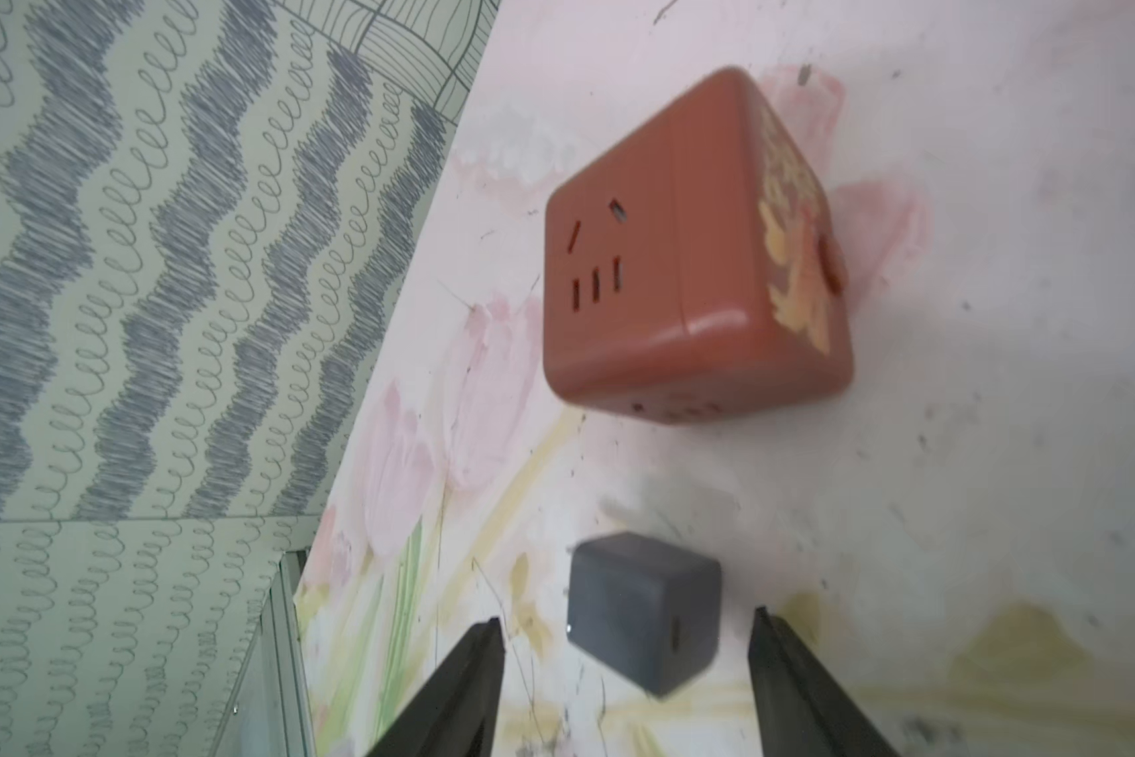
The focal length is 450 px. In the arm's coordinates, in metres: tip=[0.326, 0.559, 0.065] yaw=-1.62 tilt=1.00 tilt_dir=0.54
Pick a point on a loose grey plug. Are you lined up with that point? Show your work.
Loose grey plug: at (644, 613)
Going straight down, the gripper lands at: (673, 632)
Error right in the picture ≈ -0.006 m
Error up in the picture ≈ 0.004 m
Picture right, in the arm's axes = (cos(yaw), sin(yaw)) = (cos(-1.62), sin(-1.62)) = (-0.049, -0.999)
Picture up, in the arm's axes = (-sin(yaw), cos(yaw)) = (0.999, -0.049)
Move = error right × picture right + error up × picture up = -0.006 × (-0.049, -0.999) + 0.004 × (0.999, -0.049) = (0.004, 0.006) m
Target = tip + move = (0.326, 0.559) + (0.004, 0.006) = (0.330, 0.565) m
Distance to move = √(0.004² + 0.006²) = 0.007 m
Lined up (within 0.02 m)? 0.007 < 0.02, so yes
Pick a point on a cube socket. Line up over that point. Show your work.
Cube socket: at (694, 246)
Going straight down, the gripper lands at: (673, 632)
Error right in the picture ≈ 0.032 m
Error up in the picture ≈ 0.068 m
Picture right, in the arm's axes = (cos(yaw), sin(yaw)) = (cos(-1.62), sin(-1.62)) = (-0.049, -0.999)
Picture up, in the arm's axes = (-sin(yaw), cos(yaw)) = (0.999, -0.049)
Move = error right × picture right + error up × picture up = 0.032 × (-0.049, -0.999) + 0.068 × (0.999, -0.049) = (0.066, -0.035) m
Target = tip + move = (0.326, 0.559) + (0.066, -0.035) = (0.392, 0.524) m
Distance to move = √(0.066² + (-0.035)²) = 0.075 m
Lined up to begin with (within 0.02 m)? 0.075 ≥ 0.02, so no
